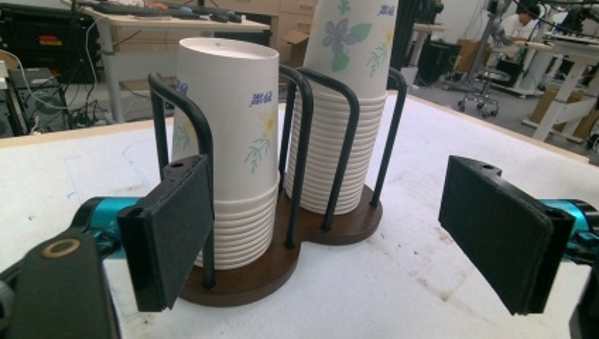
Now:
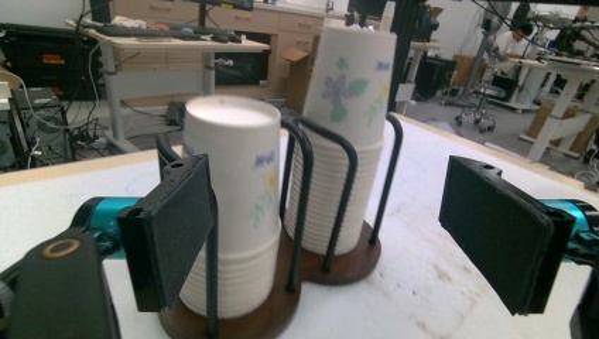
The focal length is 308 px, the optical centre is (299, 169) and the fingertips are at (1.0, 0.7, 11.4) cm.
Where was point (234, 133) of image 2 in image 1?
[230, 65]
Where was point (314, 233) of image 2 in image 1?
[313, 192]
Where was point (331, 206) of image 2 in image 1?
[330, 163]
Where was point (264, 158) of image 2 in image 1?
[262, 96]
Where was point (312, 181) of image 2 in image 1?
[312, 133]
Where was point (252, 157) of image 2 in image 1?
[249, 94]
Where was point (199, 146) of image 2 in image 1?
[193, 80]
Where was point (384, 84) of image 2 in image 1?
[388, 30]
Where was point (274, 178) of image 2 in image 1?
[272, 121]
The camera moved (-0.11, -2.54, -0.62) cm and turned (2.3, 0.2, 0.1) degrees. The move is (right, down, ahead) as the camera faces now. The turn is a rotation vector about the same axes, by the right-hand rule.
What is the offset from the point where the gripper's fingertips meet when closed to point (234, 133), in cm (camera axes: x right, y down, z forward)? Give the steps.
In image 1: (230, 65)
Lens distortion: small
Corrected for the turn = (230, 65) rotated by (-2.3, -0.2, -0.1) degrees = (230, 79)
Shift in y = 79 − 133 = -54 px
Pixels from centre = 79 − 169 = -90 px
Depth = (focal length × move down − pixels from centre × move ahead) / shift = (308 × (-2.54) − (-90) × (-0.62)) / (-54) = (-782.32 − 55.8) / (-54) = -838.12 / (-54) = 15.5 cm
Right of the camera = (x − centre x) × depth / focal length = (234 − 299) × 15.5 / 308 = -3.3 cm
Down from the camera = (y − centre y) × depth / focal length = (133 − 169) × 15.5 / 308 = -1.8 cm
From the fingertips = (right, down, depth) − fingertips = (-3.3, -1.8, 15.5) − (1.0, 0.7, 11.4) = (-4.3, -2.5, 4.1) cm
Between the fingers? no
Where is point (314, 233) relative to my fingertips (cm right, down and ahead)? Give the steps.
In image 1: (313, 192)
Lens distortion: small
Corrected for the turn = (313, 192) rotated by (-2.3, -0.2, -0.1) degrees = (312, 204)
Shift in y = 204 − 233 = -29 px
Pixels from centre = 204 − 169 = 35 px
Depth = (focal length × move down − pixels from centre × move ahead) / shift = (308 × (-2.54) − 35 × (-0.62)) / (-29) = (-782.32 − (-21.7)) / (-29) = -760.62 / (-29) = 26.2 cm
Right of the camera = (x − centre x) × depth / focal length = (314 − 299) × 26.2 / 308 = 1.3 cm
Down from the camera = (y − centre y) × depth / focal length = (233 − 169) × 26.2 / 308 = 5.4 cm
From the fingertips = (right, down, depth) − fingertips = (1.3, 5.4, 26.2) − (1.0, 0.7, 11.4) = (0.3, 4.7, 14.8) cm
Between the fingers? no
